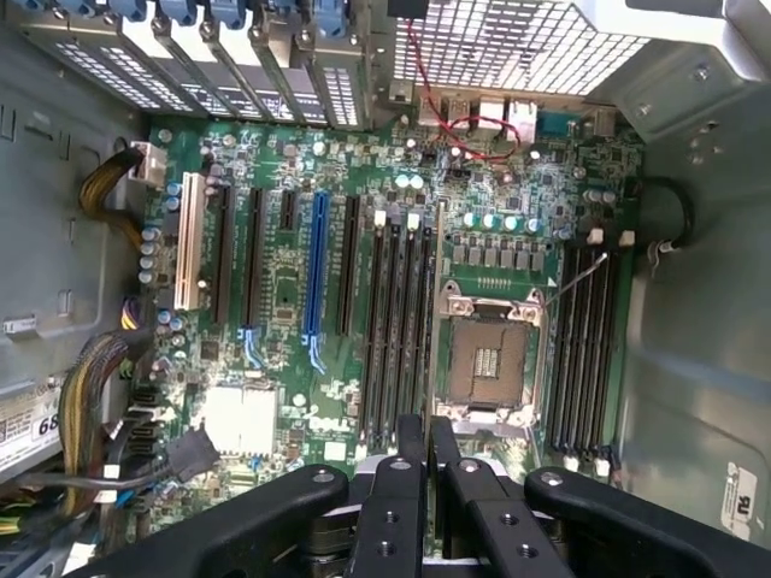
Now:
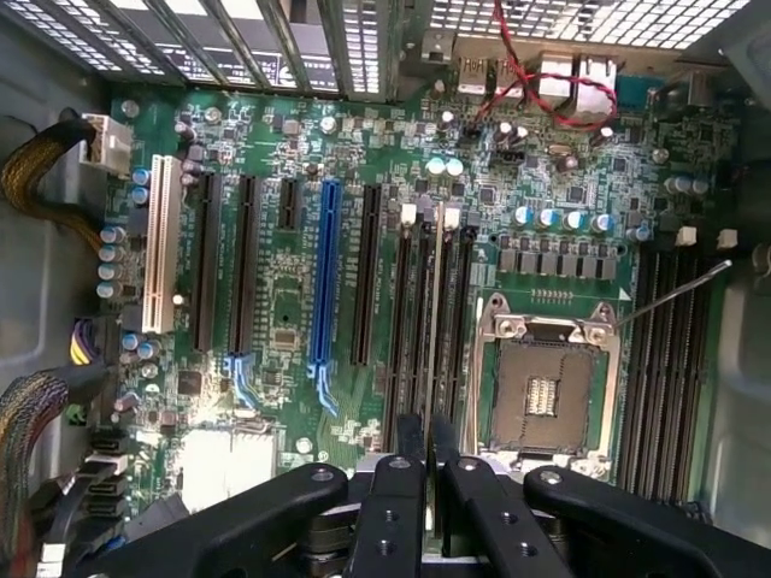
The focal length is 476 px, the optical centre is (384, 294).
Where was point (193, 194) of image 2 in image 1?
[213, 202]
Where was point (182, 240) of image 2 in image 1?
[204, 238]
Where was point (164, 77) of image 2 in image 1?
[192, 112]
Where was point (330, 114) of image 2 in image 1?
[320, 140]
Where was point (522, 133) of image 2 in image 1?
[468, 156]
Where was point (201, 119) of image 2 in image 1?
[220, 144]
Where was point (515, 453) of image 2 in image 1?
[465, 407]
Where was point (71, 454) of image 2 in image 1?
[118, 404]
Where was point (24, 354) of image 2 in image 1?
[88, 324]
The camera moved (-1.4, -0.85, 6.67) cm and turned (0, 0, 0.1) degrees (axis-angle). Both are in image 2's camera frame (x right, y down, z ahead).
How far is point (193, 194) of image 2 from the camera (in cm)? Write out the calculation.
Same point in image 1: (213, 202)
Lens distortion: small
Without the rotation = (213, 202) rotated by (0, 0, -0.1) degrees = (213, 202)
Disparity in x = 213 - 193 = 20 px
Pixels from centre = 213 - 384 = -171 px
Depth = (focal length * move right - pixels from centre * move ahead) / disparity = (476 * (-1.4) - (-171) * 6.67) / 20 = (-666.4 - (-1140.57)) / 20 = 474.17 / 20 = 23.7 cm
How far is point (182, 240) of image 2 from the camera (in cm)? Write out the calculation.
Same point in image 1: (204, 238)
Lens distortion: small
Without the rotation = (204, 238) rotated by (0, 0, -0.1) degrees = (204, 238)
Disparity in x = 204 - 182 = 22 px
Pixels from centre = 204 - 384 = -180 px
Depth = (focal length * move right - pixels from centre * move ahead) / disparity = (476 * (-1.4) - (-180) * 6.67) / 22 = (-666.4 - (-1200.6)) / 22 = 534.2 / 22 = 24.3 cm
